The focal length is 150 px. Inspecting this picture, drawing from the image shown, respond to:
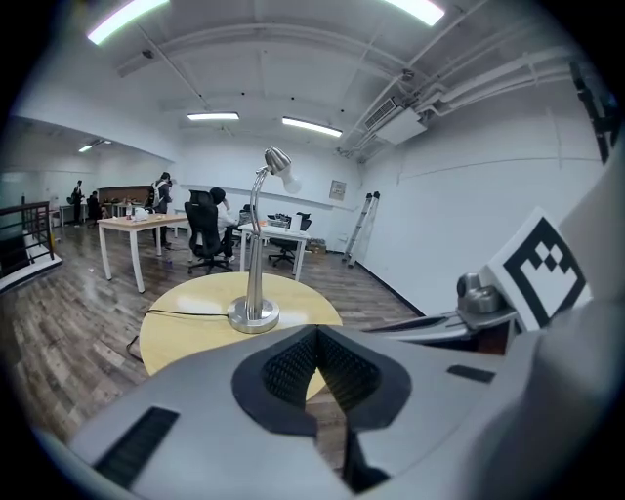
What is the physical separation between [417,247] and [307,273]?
1.927m

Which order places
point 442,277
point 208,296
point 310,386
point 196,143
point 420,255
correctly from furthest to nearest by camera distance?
1. point 196,143
2. point 420,255
3. point 442,277
4. point 208,296
5. point 310,386

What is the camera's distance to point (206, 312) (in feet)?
1.186

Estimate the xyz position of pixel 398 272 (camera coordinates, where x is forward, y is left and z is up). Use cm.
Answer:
(240.8, -150.3, -38.7)

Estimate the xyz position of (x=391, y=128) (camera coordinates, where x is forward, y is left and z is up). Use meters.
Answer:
(1.963, -1.338, 2.152)

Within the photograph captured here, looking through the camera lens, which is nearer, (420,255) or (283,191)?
(420,255)

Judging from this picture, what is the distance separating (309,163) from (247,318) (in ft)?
14.670

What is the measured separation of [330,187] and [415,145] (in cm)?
248.5

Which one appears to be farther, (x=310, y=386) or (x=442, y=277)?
(x=442, y=277)

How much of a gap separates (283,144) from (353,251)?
3617 millimetres

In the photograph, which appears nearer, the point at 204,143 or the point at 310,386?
the point at 310,386

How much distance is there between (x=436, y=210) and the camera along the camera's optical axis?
179.5cm

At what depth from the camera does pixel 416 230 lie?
213.7 centimetres

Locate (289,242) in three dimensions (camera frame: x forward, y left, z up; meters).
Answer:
(2.624, 0.448, 0.155)

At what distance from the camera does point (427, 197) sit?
1.950 m

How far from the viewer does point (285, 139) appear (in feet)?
11.826

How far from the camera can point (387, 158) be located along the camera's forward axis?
2.994 metres

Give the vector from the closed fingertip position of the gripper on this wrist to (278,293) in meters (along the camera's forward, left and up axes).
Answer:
(0.453, 0.149, -0.114)

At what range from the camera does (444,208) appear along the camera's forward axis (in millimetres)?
1644

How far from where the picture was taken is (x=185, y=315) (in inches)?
12.54

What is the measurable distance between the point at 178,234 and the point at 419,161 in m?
5.898

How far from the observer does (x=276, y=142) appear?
142.81 inches

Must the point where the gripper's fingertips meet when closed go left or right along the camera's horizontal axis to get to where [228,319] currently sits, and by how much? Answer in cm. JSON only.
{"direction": "left", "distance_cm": 25.1}

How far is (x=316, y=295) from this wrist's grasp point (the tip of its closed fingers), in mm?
503

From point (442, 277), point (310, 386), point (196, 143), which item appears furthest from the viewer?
point (196, 143)

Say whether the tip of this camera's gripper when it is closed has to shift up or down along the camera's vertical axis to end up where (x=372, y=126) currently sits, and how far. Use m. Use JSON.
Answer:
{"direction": "up", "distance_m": 2.302}

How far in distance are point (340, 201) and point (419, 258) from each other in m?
2.907
